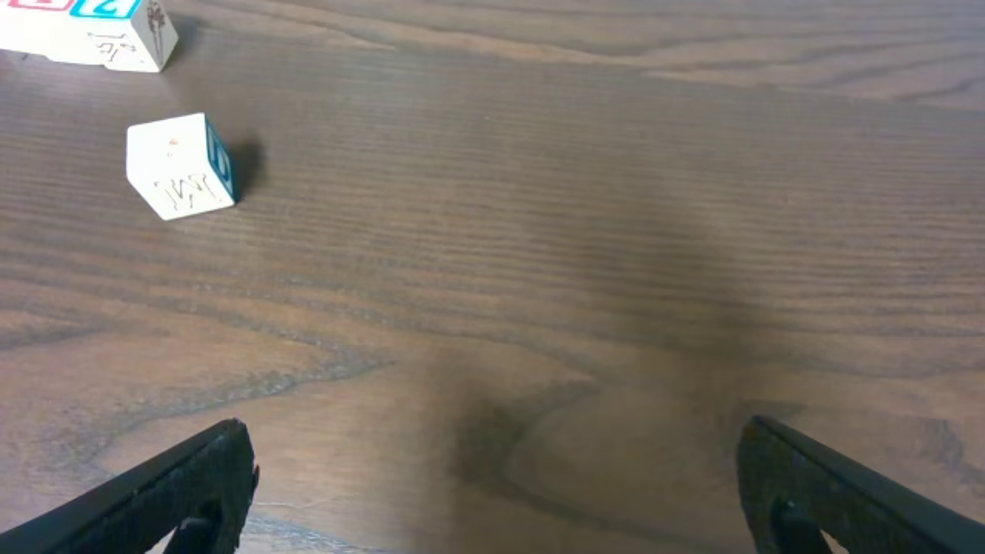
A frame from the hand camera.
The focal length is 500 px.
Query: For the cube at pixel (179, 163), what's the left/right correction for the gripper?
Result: It comes to 0.123 metres to the left.
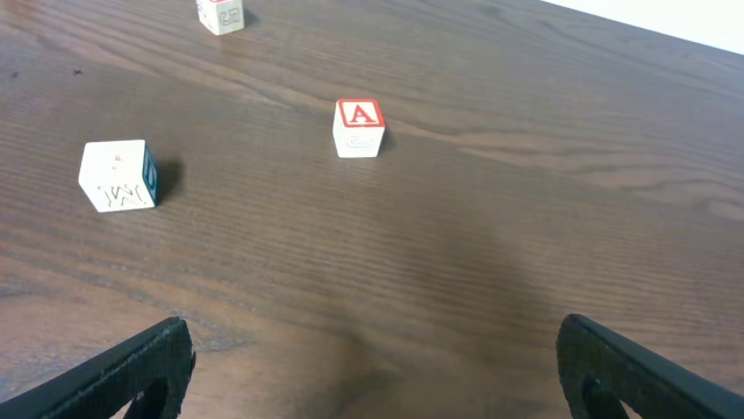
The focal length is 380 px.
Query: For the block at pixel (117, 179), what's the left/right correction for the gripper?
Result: It comes to 0.136 metres to the left.
